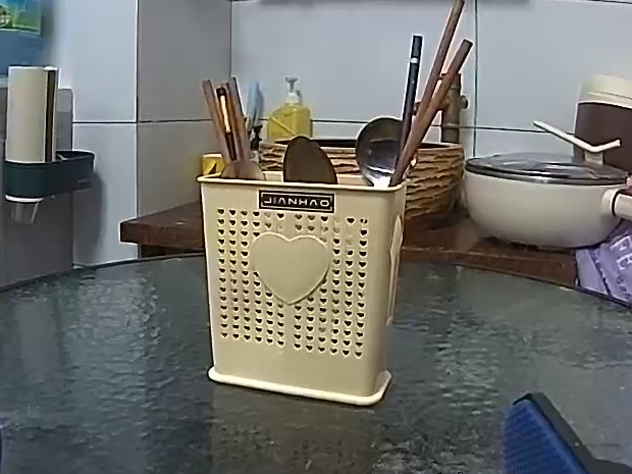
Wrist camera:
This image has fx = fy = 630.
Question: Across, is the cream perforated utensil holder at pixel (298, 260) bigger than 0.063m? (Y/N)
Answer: Y

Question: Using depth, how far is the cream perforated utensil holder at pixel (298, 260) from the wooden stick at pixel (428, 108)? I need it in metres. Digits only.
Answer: 0.140

